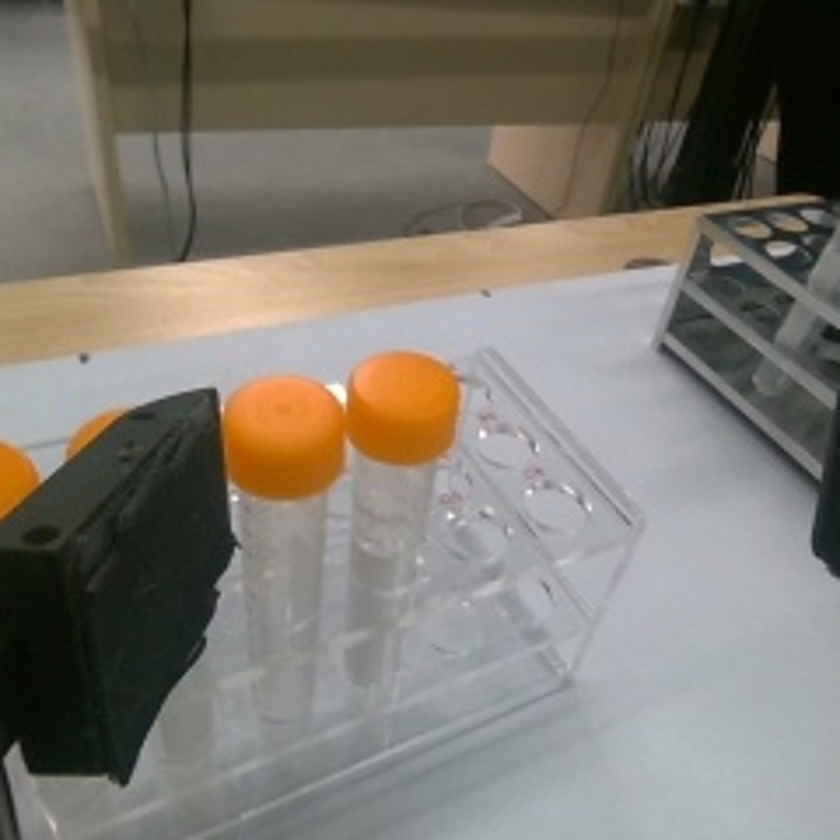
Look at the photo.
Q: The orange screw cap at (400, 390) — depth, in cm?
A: 13.7 cm.
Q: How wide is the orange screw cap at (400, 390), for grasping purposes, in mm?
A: 19 mm.
